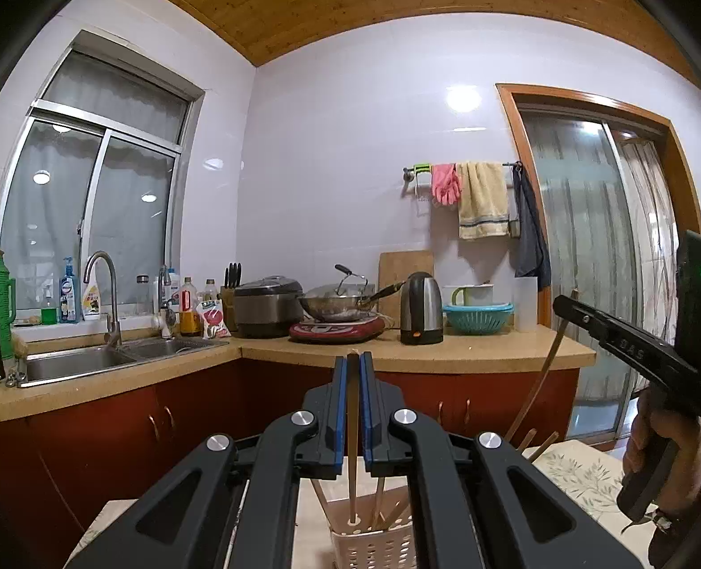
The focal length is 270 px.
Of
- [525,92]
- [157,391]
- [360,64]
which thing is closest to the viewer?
[157,391]

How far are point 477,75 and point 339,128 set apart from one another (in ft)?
2.947

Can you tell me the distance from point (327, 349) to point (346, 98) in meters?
1.450

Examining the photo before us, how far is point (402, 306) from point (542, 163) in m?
1.279

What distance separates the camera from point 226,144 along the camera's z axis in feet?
5.017

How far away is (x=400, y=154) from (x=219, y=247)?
1.157 metres

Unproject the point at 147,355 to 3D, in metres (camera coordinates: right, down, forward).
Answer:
(-0.648, 0.219, 0.674)

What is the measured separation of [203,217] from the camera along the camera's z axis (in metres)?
1.398

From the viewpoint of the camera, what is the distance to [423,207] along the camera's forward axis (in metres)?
1.232

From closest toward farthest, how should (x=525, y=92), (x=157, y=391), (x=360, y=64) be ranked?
1. (x=157, y=391)
2. (x=525, y=92)
3. (x=360, y=64)

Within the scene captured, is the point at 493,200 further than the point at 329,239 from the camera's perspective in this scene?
No

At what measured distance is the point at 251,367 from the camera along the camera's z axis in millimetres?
892

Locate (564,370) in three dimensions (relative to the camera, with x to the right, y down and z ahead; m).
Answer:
(0.568, 0.222, 0.532)

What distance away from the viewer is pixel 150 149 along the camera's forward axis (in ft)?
3.677

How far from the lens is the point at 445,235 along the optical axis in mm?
1193

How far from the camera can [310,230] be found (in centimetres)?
144.6

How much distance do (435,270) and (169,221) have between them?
144.2 centimetres

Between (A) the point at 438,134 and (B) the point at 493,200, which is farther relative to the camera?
(A) the point at 438,134

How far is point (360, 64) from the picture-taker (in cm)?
135.9

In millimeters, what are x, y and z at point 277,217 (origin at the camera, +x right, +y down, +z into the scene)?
(-424, -397, 1531)

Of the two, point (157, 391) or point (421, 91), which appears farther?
point (421, 91)

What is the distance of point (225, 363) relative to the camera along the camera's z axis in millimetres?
830

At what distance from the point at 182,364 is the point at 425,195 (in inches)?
47.51
